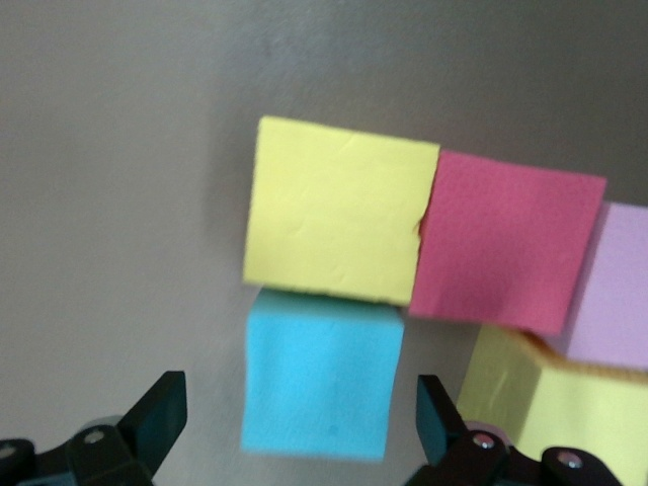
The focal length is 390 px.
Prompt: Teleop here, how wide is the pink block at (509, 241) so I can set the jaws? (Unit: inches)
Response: Approx. 2.3 in

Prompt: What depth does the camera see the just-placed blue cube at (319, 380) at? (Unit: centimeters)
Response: Approx. 14.8 cm

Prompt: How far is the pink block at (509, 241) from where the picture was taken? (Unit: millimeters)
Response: Approx. 140 mm

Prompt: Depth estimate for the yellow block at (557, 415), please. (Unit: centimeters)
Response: Approx. 15.5 cm

